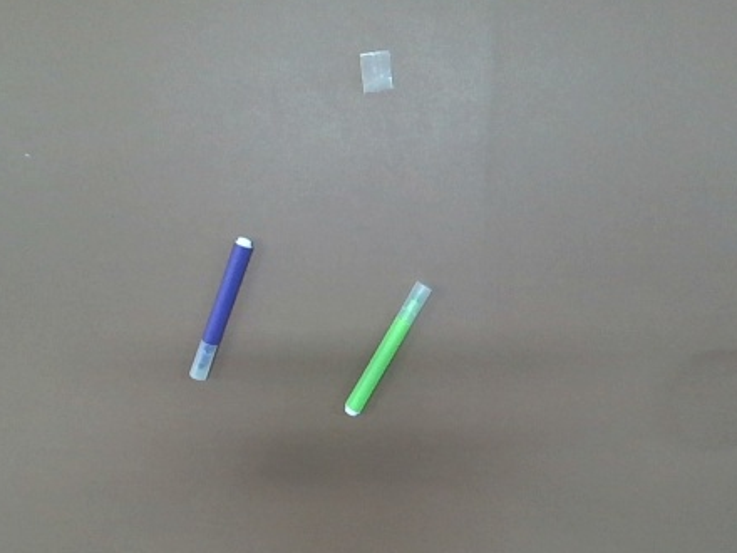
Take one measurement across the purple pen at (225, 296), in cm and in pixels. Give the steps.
Actual size: about 13.3 cm
Endpoints: (197, 380), (245, 239)
Size in pixels = sqrt((245 - 197)^2 + (380 - 239)^2) = 149 px
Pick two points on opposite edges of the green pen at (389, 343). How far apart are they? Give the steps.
Actual size: about 13.0 cm
Endpoints: (349, 414), (424, 285)
Size in pixels = sqrt((424 - 349)^2 + (414 - 285)^2) = 149 px
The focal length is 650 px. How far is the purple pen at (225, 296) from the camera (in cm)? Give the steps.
Depth = focal length * actual size / size in pixels = 650 * 13.3 / 149 = 58.0 cm
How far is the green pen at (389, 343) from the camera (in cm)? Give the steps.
Depth = focal length * actual size / size in pixels = 650 * 13.0 / 149 = 56.7 cm
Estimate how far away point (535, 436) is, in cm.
58.1
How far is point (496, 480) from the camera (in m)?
0.593
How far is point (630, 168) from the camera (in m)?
0.522
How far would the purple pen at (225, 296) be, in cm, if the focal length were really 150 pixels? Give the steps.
Depth = focal length * actual size / size in pixels = 150 * 13.3 / 149 = 13.4 cm
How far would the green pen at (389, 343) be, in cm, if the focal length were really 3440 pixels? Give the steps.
Depth = focal length * actual size / size in pixels = 3440 * 13.0 / 149 = 300.1 cm
